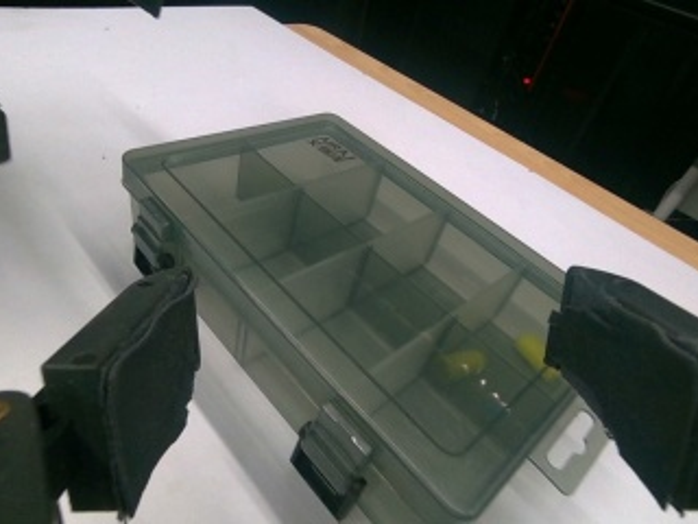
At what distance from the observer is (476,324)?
0.736 ft

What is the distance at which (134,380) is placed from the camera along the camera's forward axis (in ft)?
0.21

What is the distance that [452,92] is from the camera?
60.46 inches

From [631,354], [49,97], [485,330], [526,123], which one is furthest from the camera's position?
[526,123]

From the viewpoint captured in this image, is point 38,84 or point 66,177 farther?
point 38,84

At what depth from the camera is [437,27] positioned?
57.11 inches

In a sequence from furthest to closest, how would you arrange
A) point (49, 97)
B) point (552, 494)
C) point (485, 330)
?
point (49, 97) → point (485, 330) → point (552, 494)

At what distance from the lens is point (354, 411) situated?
14.2 centimetres

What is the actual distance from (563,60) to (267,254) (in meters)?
1.94

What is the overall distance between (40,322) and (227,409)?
0.09 metres

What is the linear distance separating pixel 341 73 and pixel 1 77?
28.9cm

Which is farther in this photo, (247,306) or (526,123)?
(526,123)

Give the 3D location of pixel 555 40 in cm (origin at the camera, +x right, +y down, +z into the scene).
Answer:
(77.0, -82.8, 178.6)

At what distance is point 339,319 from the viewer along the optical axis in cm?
22.5

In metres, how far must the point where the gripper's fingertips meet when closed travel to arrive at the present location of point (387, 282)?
0.12

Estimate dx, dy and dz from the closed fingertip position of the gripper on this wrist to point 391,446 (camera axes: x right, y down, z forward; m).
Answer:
(0.007, 0.046, 0.023)

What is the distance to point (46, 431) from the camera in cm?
5.9

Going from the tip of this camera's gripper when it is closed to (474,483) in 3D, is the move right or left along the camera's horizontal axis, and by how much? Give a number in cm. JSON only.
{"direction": "right", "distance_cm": 2.9}

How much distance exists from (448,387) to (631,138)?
186.9 cm

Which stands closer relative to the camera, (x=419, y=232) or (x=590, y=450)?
(x=590, y=450)

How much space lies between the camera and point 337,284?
0.691 ft

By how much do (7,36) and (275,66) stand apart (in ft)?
0.72

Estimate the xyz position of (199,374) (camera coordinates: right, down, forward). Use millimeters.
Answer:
(-60, 45, 189)

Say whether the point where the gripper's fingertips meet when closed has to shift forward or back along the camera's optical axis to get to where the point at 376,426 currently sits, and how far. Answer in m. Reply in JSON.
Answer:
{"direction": "forward", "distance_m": 0.026}

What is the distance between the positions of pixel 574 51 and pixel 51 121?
6.330 feet

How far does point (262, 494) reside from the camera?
161 millimetres

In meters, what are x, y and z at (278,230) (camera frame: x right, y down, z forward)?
(-0.036, -0.016, 0.238)
